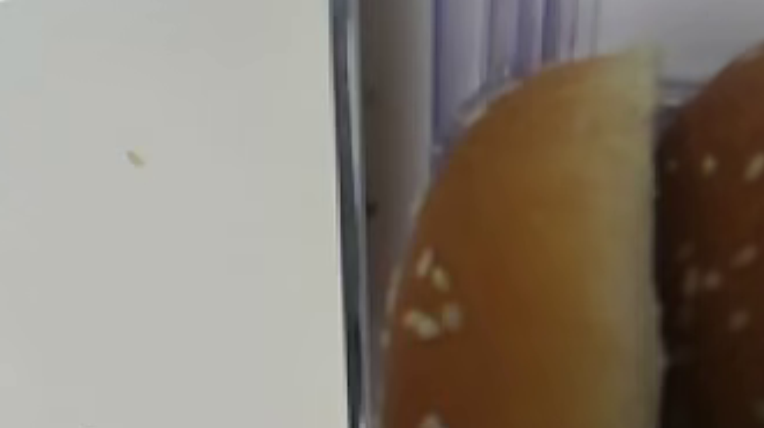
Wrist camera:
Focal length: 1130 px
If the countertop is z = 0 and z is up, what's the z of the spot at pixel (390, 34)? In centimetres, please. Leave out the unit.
0.0

